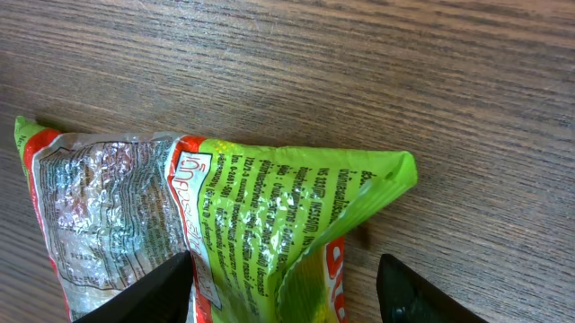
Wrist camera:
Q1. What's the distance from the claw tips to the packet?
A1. 2 inches

